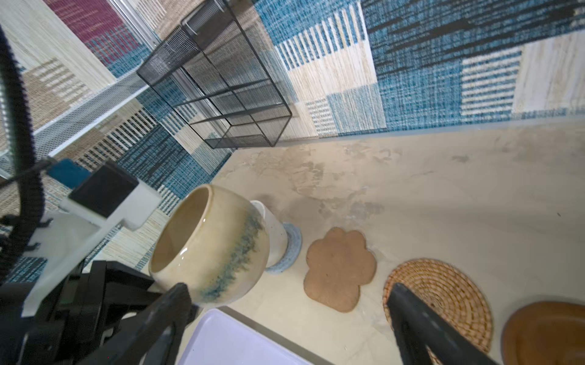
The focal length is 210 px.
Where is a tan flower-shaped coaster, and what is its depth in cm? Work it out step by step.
Location: (340, 260)
Endpoints: (307, 252), (370, 281)
Size in pixels = √((370 − 307)² + (281 − 252)²) = 69 px
True size ≈ 11.2 cm
Distance from the camera = focal length × true size ÷ size in pixels = 210 × 11.2 ÷ 69 = 34.1 cm
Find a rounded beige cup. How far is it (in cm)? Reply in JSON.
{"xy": [212, 247], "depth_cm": 16.1}
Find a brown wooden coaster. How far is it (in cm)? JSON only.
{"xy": [533, 349], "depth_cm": 19.1}
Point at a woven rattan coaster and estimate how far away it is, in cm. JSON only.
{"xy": [439, 284], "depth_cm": 25.4}
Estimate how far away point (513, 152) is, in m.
0.316
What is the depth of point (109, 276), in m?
0.165
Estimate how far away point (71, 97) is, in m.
0.552
